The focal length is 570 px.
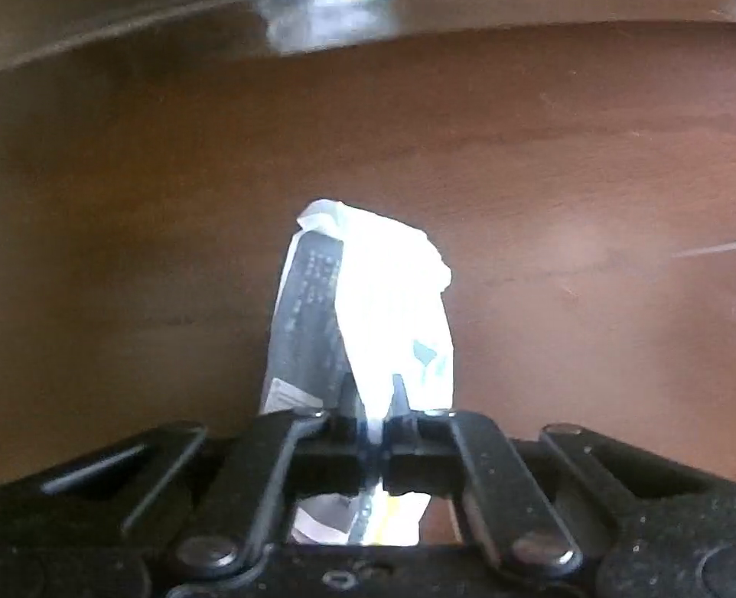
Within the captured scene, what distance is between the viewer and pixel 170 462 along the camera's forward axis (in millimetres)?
78

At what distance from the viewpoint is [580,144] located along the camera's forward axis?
0.658 ft

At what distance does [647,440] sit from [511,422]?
0.190ft

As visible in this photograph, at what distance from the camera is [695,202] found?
19.8cm

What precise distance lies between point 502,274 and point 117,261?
0.15 metres

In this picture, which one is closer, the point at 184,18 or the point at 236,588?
the point at 236,588

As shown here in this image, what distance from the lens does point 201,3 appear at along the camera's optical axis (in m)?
0.10

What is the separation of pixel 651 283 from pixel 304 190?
13.7 centimetres

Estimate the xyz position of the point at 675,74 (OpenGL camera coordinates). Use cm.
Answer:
(12.7, 9.0, -19.7)

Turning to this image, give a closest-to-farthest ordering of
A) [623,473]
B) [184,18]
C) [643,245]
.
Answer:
[623,473] → [184,18] → [643,245]

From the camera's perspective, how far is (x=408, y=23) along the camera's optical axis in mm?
116

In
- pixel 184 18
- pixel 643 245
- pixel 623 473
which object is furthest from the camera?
pixel 643 245

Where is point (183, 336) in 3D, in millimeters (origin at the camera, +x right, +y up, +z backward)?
(-71, -15, -212)

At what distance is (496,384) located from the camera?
206mm

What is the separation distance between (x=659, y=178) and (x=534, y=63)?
6.7 centimetres

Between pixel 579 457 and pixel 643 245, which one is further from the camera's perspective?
pixel 643 245

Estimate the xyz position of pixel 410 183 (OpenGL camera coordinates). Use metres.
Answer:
(0.015, 0.042, -0.205)

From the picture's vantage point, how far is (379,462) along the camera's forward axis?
10.1cm

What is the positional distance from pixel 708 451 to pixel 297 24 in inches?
8.60

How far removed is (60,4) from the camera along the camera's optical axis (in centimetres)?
9.8

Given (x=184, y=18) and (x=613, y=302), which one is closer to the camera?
(x=184, y=18)

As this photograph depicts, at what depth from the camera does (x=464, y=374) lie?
20.6 centimetres

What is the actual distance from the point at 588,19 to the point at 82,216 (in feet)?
0.66
